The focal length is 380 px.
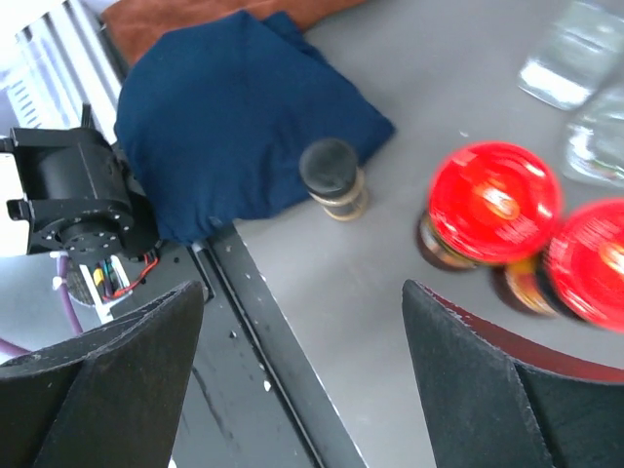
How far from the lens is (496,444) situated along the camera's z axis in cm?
7.6

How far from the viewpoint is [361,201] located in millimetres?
324

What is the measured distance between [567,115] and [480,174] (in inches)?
7.70

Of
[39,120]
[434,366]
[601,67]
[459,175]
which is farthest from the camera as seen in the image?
[39,120]

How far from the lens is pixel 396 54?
0.366 metres

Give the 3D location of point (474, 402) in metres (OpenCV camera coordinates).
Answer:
(0.037, 0.037, 0.086)

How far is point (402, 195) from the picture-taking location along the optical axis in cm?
34.6

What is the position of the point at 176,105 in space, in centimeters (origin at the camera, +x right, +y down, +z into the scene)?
(-11.4, -11.1, 32.2)

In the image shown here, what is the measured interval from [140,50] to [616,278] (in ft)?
1.487

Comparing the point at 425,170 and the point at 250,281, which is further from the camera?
the point at 250,281

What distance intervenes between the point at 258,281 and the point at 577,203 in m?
0.288

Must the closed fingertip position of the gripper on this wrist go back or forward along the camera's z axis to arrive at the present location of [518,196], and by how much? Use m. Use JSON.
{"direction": "forward", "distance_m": 0.051}

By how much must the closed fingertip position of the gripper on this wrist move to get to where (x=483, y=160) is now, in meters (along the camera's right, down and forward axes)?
(0.097, -0.062, 0.058)

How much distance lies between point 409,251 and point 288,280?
4.47 inches

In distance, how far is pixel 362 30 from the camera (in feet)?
1.234

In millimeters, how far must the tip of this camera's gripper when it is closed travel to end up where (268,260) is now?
216

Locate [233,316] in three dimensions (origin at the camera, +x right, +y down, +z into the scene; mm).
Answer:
(-74, 74, 359)

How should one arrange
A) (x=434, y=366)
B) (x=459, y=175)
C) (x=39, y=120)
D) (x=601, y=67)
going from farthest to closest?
(x=39, y=120)
(x=601, y=67)
(x=459, y=175)
(x=434, y=366)

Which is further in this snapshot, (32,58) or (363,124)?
(32,58)

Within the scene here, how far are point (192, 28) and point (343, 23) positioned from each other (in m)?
0.150

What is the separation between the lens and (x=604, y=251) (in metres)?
0.189

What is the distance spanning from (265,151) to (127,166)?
161 millimetres

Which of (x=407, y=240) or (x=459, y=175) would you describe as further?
(x=407, y=240)

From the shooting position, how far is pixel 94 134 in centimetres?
28.1

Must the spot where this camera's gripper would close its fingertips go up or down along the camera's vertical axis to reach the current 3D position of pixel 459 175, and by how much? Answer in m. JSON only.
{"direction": "up", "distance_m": 0.054}

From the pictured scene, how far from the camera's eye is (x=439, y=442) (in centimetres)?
10.8

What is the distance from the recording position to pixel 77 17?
1.478ft
